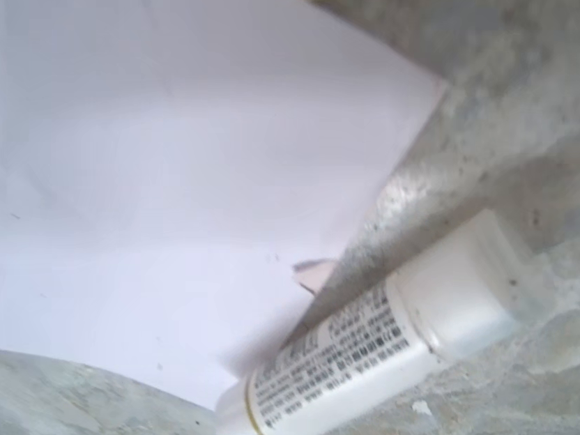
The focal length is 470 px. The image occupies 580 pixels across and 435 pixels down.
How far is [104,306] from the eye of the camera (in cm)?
14.5

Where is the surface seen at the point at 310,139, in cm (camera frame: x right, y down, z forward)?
(0.5, -1.7, 11.0)

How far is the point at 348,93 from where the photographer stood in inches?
4.06

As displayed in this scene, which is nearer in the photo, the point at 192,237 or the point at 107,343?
the point at 192,237

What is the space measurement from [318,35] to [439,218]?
0.051 m

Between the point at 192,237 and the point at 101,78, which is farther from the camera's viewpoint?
the point at 192,237

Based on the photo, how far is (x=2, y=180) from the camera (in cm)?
12.7

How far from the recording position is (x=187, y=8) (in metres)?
0.098

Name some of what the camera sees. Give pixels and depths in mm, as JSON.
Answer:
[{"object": "glue stick", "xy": [374, 343], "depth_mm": 112}]

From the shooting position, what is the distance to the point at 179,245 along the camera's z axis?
131mm

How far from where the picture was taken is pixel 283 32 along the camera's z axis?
98 mm

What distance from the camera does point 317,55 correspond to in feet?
0.326

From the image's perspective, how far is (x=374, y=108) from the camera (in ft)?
0.340

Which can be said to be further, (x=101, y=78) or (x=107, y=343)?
(x=107, y=343)

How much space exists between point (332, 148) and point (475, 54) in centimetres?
3.5

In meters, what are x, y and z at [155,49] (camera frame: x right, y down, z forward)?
(-0.029, -0.034, 0.103)

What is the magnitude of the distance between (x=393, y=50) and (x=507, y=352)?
0.090 m

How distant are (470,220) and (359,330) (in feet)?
0.119
